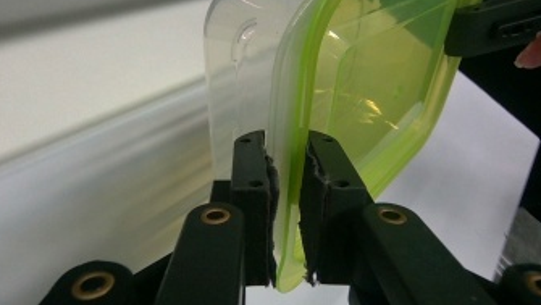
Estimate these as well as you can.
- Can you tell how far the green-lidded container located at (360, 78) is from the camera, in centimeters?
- 17.6 centimeters.
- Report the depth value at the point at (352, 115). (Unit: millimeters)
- About 182 millimeters.
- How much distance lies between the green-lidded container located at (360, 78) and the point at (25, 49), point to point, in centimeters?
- They're about 20.1 centimeters apart.
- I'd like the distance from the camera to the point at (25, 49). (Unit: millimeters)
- Maybe 207 millimeters.
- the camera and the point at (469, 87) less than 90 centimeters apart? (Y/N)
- Y.
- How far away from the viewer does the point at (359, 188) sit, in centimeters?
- Estimated at 7.9 centimeters.
